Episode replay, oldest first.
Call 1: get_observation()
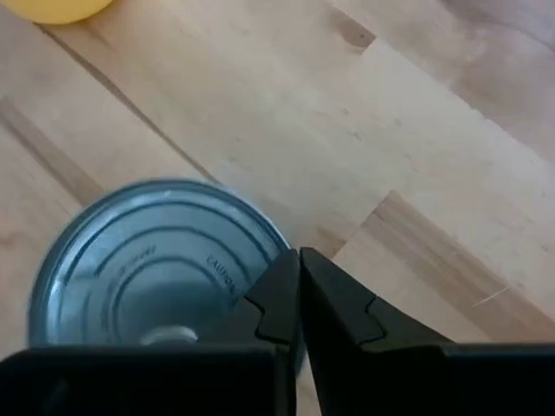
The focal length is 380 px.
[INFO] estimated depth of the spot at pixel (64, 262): 0.116 m
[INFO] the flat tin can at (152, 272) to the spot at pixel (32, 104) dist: 0.104 m
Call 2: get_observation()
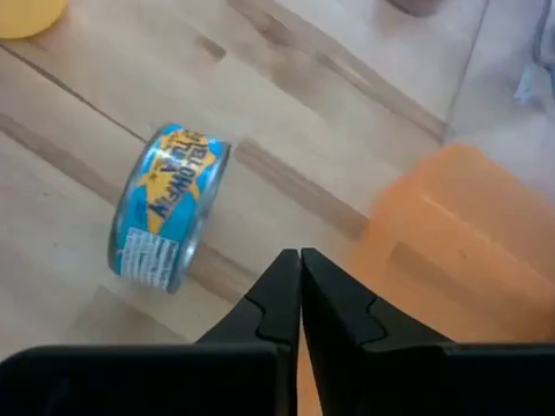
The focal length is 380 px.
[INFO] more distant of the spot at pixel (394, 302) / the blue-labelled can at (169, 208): the spot at pixel (394, 302)
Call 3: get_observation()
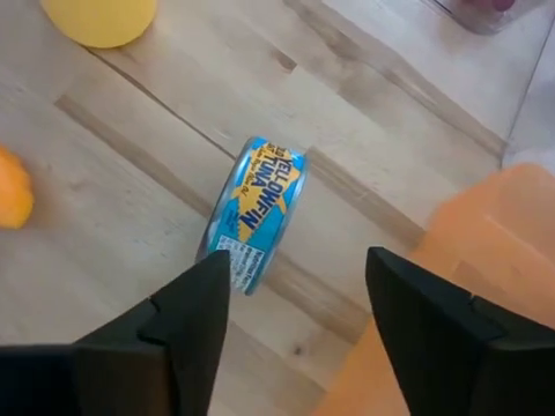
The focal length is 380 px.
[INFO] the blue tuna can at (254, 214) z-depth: 0.173 m
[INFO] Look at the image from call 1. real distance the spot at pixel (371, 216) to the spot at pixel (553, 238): 0.065 m
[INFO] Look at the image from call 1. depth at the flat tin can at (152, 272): 0.119 m
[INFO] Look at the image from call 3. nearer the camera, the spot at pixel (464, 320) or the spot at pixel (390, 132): the spot at pixel (464, 320)
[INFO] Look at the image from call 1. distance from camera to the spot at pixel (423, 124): 0.144 m
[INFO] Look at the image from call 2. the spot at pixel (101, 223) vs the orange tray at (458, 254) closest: the spot at pixel (101, 223)
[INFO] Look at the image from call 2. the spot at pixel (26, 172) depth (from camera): 0.225 m
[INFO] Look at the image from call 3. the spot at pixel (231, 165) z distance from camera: 0.260 m
